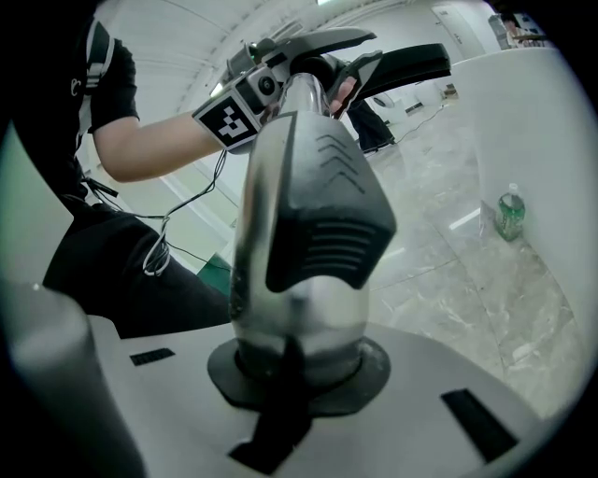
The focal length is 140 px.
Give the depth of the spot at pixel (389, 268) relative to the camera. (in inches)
23in

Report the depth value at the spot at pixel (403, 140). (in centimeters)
136cm

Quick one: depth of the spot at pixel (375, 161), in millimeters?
1502mm

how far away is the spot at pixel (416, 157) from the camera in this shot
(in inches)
38in

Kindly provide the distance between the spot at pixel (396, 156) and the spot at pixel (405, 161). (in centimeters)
27cm

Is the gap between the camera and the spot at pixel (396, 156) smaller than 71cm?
nope

